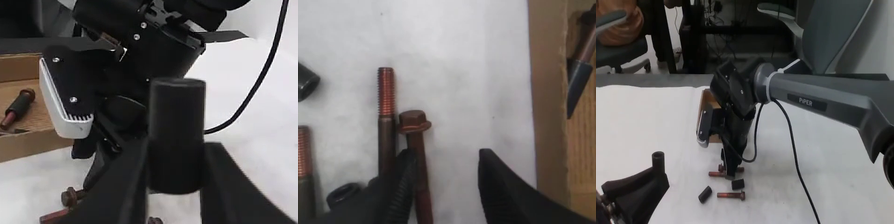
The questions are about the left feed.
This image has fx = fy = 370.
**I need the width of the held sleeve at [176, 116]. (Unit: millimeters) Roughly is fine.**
17 mm.

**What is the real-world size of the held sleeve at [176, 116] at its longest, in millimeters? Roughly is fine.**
35 mm.

